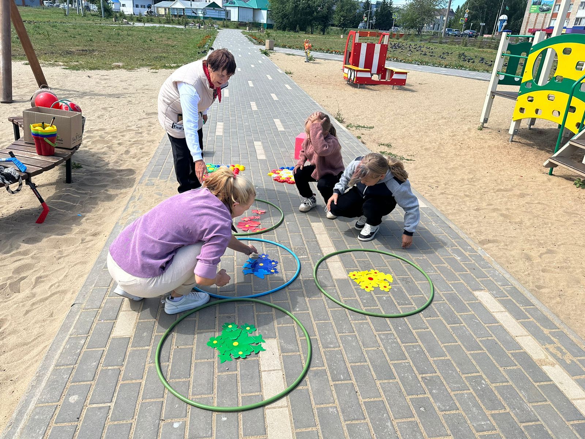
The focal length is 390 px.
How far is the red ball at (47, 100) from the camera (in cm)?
632.0
